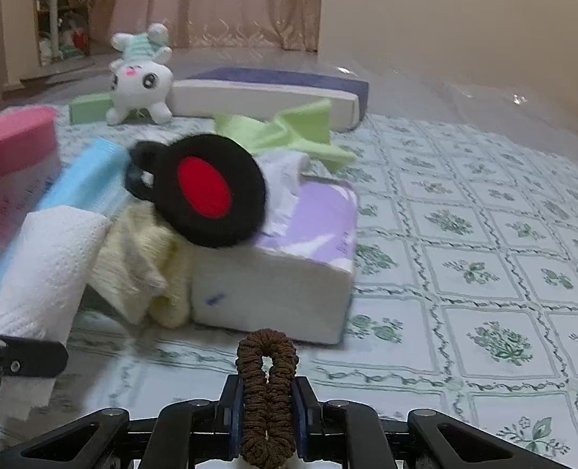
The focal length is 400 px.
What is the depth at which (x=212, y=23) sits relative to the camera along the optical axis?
2.021 meters

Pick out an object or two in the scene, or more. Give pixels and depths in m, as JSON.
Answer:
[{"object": "green cloth", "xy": [294, 130], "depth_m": 0.314}, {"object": "long white-purple box", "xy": [268, 95], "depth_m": 0.648}, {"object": "white plush bunny", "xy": [138, 77], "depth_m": 0.620}, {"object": "tissue pack", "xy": [294, 264], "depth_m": 0.216}, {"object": "green box", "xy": [89, 110], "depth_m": 0.680}, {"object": "brown hair scrunchie", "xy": [266, 396], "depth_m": 0.129}]

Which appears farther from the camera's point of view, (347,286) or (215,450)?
(347,286)

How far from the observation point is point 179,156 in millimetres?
234

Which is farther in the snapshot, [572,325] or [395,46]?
[395,46]

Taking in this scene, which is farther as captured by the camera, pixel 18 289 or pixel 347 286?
pixel 347 286

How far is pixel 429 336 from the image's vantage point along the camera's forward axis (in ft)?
0.845

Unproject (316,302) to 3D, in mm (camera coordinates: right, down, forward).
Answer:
(16, 39, 225)

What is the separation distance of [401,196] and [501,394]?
0.273m

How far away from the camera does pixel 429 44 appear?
1320mm

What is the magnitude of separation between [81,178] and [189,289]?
0.124 meters

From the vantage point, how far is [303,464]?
173 millimetres

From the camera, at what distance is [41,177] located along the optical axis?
25.1cm

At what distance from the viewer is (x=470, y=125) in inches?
31.19

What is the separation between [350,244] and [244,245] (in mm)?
64

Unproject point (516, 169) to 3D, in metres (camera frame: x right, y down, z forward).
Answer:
(0.381, -0.121, 0.580)

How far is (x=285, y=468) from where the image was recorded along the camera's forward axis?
0.562 ft

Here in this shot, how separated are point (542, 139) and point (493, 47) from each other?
675 millimetres
